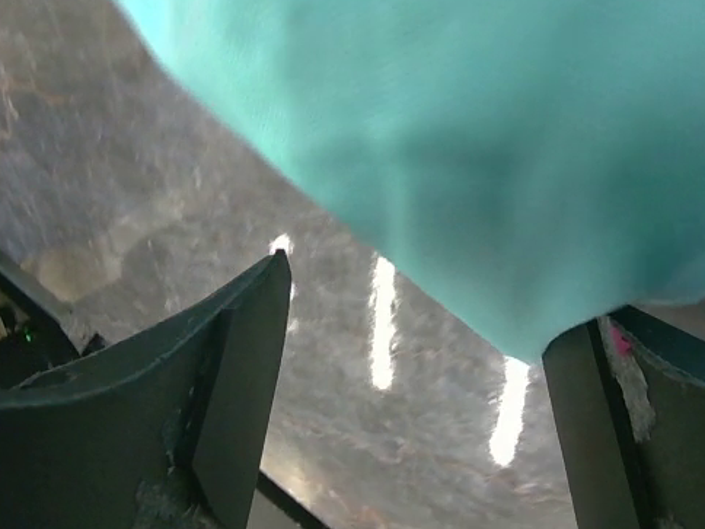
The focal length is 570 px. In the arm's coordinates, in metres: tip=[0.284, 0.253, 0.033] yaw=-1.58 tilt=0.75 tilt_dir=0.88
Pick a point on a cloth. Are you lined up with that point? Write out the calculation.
Cloth: pixel (571, 70)
Where the gripper would land if lowered straight down: (433, 252)
Offset right in the image ≈ 0.033 m
Offset up in the image ≈ 0.053 m
Image right, in the arm's axes = (cos(yaw), sin(yaw)) = (cos(-1.58), sin(-1.58)) = (-0.009, -1.000)
Image up, in the arm's axes = (-sin(yaw), cos(yaw)) = (1.000, -0.009)
Move = offset right × image right + offset up × image up = 0.033 × (-0.009, -1.000) + 0.053 × (1.000, -0.009) = (0.053, -0.033) m
Goal = tip + move = (0.284, 0.253) + (0.053, -0.033) = (0.337, 0.220) m
Length of the move = √(0.053² + (-0.033)²) = 0.062 m
Lined up (within 0.02 m)? 0.062 ≥ 0.02, so no
